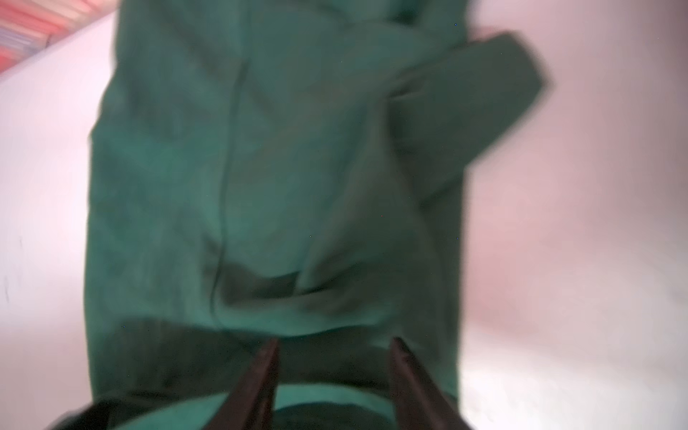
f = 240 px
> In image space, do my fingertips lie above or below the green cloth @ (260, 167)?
below
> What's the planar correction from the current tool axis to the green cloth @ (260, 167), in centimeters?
left by 4 cm, up by 5 cm
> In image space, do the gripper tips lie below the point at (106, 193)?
yes
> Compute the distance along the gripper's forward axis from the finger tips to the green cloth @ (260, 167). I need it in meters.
0.07 m
